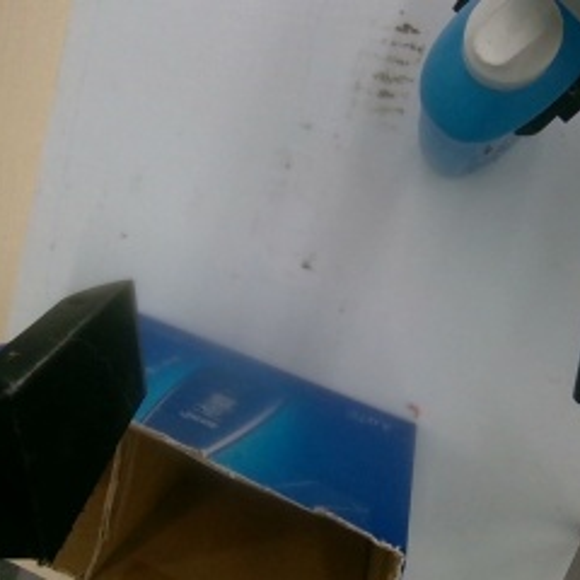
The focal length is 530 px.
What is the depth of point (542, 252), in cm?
36.2
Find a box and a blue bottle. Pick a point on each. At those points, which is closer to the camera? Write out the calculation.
Box: at (223, 453), depth ~ 27.1 cm
Blue bottle: at (515, 47), depth ~ 17.8 cm
Compare the depths: 17.8 < 27.1
Answer: blue bottle
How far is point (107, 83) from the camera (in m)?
0.416
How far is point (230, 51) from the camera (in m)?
0.392
